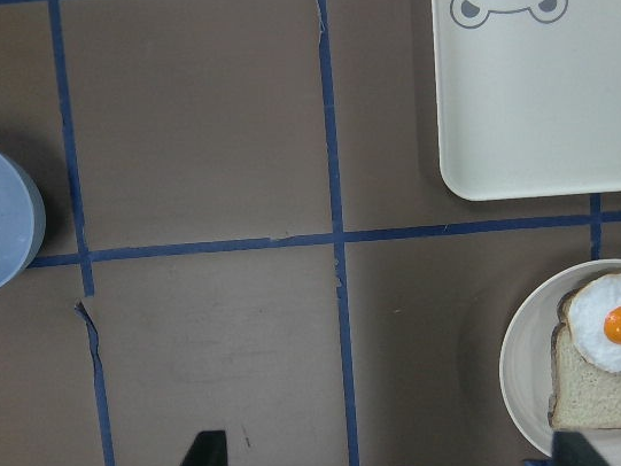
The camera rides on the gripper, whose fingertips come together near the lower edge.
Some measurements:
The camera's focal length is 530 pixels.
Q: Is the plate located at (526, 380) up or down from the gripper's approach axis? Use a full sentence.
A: In the gripper's frame, the vertical direction toward the plate located at (526, 380) is down.
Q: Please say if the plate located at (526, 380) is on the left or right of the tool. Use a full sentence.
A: Relative to the gripper, the plate located at (526, 380) is on the right.
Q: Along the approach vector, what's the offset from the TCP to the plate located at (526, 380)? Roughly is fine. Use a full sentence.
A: Counting only the direction the gripper points, the plate located at (526, 380) is ahead of the jaw tips by 0.34 m.
